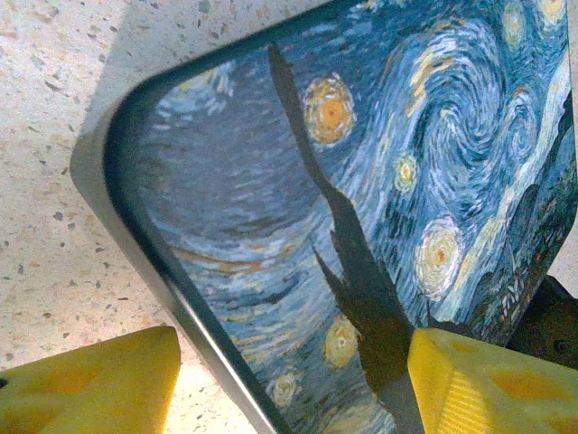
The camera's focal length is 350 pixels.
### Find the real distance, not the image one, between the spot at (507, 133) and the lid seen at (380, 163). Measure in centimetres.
6.1

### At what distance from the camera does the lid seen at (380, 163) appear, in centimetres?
7.4

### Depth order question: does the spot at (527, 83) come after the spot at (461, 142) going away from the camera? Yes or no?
Yes

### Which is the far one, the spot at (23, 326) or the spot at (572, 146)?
spot at (572, 146)

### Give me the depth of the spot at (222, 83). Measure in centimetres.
5.3

